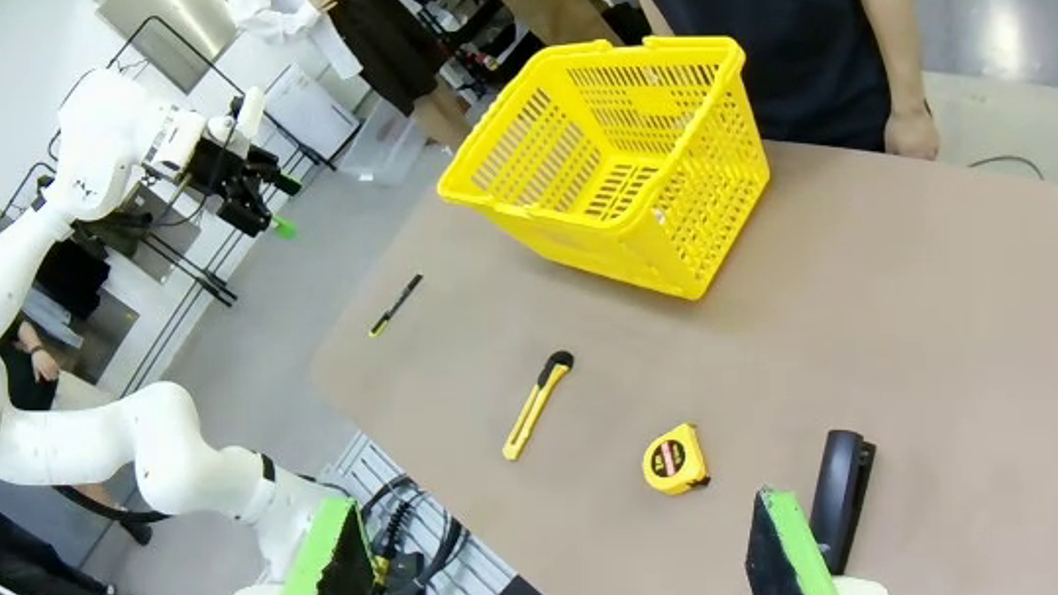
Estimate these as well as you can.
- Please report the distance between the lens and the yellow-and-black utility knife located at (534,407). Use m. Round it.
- Somewhere near 0.83 meters.
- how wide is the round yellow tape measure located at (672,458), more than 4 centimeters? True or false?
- true
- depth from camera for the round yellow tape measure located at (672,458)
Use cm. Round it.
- Roughly 67 centimeters from the viewpoint.
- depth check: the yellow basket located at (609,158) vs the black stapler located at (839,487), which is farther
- The yellow basket sits farther back.
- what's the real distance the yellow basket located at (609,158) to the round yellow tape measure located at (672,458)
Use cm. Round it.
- ~49 centimeters
